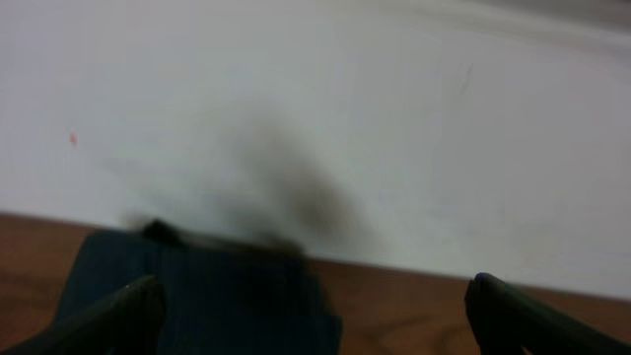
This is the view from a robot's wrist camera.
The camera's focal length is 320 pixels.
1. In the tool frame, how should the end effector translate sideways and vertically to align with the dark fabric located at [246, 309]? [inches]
Go 2.8 in left and 7.2 in down.
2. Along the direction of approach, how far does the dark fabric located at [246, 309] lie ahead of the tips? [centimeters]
Approximately 15.5 cm.
